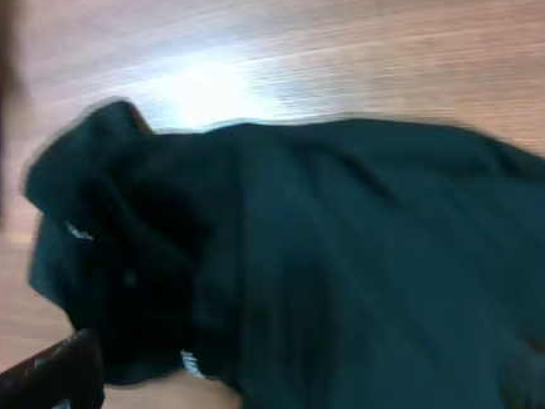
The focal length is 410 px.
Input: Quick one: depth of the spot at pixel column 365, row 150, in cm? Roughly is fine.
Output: 22 centimeters.
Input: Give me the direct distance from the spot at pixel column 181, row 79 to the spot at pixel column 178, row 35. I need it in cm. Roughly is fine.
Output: 3 centimeters.
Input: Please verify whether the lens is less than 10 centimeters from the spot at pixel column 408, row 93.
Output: No.
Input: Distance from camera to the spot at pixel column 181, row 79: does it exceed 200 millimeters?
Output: Yes.
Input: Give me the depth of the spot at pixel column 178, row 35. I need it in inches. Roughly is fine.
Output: 12 inches.
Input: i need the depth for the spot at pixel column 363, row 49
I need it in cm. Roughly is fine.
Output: 23 centimeters.
